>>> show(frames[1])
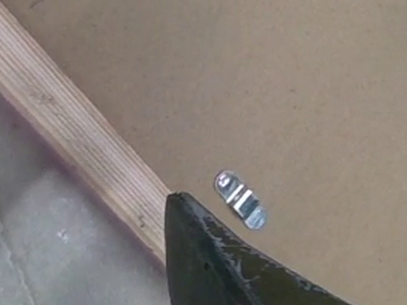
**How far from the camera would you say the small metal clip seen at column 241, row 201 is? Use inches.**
8.1 inches

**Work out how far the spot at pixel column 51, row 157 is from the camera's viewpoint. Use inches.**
7.1 inches

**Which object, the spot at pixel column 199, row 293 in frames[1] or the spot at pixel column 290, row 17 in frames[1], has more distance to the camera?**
The spot at pixel column 290, row 17 in frames[1]

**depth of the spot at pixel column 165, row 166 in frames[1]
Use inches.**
7.5 inches

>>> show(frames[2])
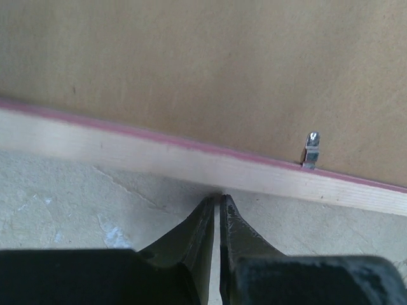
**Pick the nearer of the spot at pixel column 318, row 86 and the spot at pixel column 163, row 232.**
The spot at pixel column 318, row 86

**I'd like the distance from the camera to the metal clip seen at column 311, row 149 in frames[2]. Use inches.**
5.7 inches

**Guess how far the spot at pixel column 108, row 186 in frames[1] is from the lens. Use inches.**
7.0 inches

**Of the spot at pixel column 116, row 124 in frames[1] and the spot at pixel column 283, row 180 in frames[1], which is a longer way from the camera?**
The spot at pixel column 283, row 180 in frames[1]

